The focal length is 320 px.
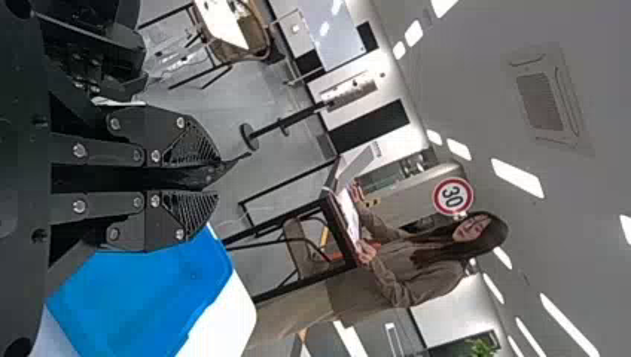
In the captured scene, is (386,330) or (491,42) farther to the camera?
(386,330)

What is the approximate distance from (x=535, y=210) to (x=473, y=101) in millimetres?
1573

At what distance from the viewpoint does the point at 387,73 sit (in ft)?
20.240

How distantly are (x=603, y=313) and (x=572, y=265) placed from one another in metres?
0.549

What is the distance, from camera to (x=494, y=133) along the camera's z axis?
13.519 ft

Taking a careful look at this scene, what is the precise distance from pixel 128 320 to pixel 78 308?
0.489 ft

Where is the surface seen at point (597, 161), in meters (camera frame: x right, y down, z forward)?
(2.260, -0.128, 2.614)

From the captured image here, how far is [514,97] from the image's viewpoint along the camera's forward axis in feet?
11.052

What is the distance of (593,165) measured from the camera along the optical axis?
268.5cm

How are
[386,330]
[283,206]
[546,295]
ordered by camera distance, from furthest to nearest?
[386,330] → [546,295] → [283,206]

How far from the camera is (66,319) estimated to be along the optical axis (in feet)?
1.282

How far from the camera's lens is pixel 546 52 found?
2649 mm

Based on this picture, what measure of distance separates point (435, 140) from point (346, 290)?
531.2 cm

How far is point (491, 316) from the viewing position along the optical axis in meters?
9.019

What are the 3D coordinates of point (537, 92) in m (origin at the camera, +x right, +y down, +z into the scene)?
(2.018, -0.782, 2.974)

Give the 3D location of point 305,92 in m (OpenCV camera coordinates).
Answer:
(-0.283, -1.619, 6.216)

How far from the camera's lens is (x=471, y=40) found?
3687mm

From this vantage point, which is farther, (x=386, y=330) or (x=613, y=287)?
(x=386, y=330)

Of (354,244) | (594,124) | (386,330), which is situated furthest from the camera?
(386,330)

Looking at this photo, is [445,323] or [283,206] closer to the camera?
[283,206]

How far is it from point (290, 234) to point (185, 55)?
56.04 inches

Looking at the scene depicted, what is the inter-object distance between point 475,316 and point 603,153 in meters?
8.046

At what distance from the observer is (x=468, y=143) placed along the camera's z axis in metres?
5.091
